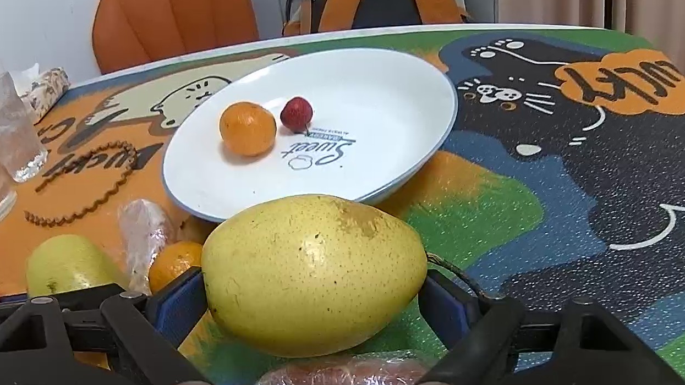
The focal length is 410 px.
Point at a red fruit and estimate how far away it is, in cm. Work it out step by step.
Position in the image: (295, 115)
Edges: (289, 129), (305, 99)
Size in pixels = √((305 − 289)² + (129 − 99)²) = 34 px
Real size ≈ 2.6 cm
Depth = focal length × real size / size in pixels = 410 × 2.6 / 34 = 31.4 cm
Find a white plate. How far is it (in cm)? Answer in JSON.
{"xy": [384, 108], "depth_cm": 30.7}
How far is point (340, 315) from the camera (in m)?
0.112
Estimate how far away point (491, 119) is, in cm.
28.5
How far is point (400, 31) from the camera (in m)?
0.458
